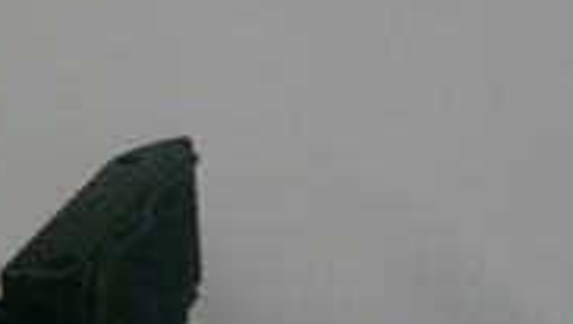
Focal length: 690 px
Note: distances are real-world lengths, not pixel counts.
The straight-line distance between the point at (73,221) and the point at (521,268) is 13.2 centimetres.
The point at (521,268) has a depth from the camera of 17.5 centimetres.
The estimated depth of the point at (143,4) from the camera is 21.2 centimetres.
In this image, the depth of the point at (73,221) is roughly 7.5 centimetres.
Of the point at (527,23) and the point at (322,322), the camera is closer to the point at (322,322).
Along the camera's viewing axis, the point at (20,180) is 16.3 centimetres out.
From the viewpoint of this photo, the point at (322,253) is 16.6 centimetres away.
